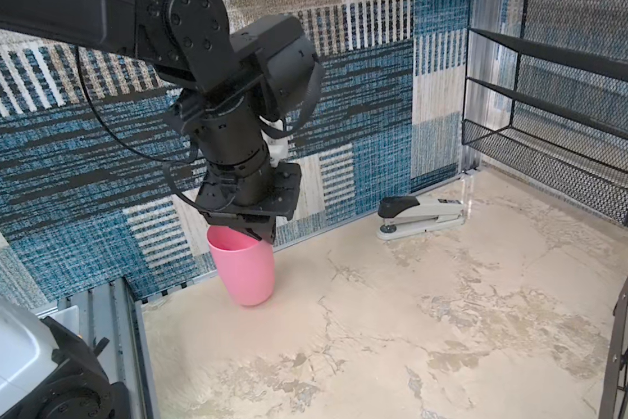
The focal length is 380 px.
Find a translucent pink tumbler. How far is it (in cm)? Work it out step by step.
Location: (243, 257)
Edge pixels: (217, 270), (273, 254)
Apparent size = sqrt((273 - 217)**2 + (270 - 254)**2) = 58 px
Physical size ~ 7.2 cm
Depth = focal length * physical size / apparent size = 380 * 7.2 / 58 = 47.2 cm
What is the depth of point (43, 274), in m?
0.560
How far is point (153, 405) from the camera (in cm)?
43.2
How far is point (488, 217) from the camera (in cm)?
67.8
